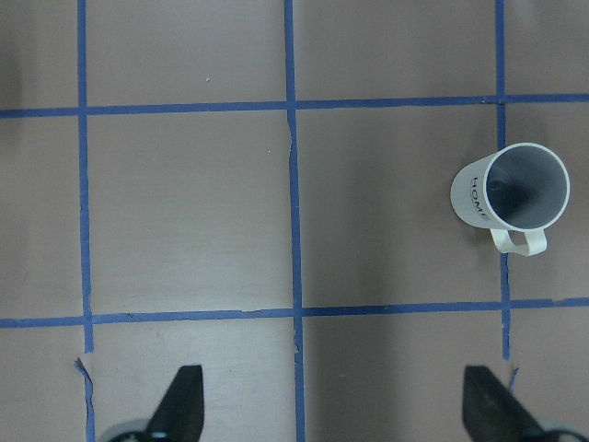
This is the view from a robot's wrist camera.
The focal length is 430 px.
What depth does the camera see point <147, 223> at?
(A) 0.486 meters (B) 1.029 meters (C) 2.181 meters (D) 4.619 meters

(A) 0.486 meters

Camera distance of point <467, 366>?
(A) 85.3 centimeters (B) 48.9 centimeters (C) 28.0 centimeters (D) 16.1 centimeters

(B) 48.9 centimeters

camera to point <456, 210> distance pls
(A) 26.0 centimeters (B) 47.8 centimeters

(B) 47.8 centimeters

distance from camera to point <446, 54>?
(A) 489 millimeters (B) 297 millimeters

(A) 489 millimeters

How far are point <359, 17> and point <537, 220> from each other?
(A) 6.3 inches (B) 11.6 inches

(B) 11.6 inches

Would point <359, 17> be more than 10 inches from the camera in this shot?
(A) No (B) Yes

(B) Yes

